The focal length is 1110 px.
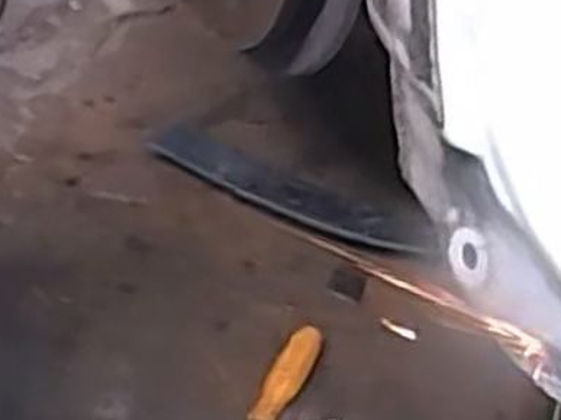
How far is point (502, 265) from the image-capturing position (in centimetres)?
33.1

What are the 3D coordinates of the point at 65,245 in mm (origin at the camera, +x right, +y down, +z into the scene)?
(-170, 28, 877)

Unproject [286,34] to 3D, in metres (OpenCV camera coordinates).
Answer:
(0.003, -0.106, 0.673)

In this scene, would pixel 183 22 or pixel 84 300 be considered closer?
pixel 84 300

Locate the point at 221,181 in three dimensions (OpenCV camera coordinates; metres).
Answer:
(-0.048, -0.023, 0.895)

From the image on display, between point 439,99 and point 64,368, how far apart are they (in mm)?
583

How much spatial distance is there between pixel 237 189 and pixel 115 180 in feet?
0.345

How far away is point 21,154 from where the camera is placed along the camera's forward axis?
0.920 m

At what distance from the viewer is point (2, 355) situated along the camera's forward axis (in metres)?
0.813

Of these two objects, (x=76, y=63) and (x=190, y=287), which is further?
(x=76, y=63)

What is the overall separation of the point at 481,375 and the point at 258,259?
19.6 cm

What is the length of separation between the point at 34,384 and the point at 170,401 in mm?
102

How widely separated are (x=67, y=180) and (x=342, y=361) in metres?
0.271

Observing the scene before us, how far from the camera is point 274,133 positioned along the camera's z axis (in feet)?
3.085

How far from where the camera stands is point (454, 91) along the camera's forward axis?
285mm

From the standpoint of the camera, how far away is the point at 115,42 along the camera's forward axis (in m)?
1.002

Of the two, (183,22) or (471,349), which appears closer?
(471,349)

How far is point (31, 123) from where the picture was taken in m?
0.941

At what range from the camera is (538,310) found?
32.7 centimetres

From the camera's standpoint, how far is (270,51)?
0.695 meters

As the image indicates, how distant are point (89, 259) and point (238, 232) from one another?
0.402ft
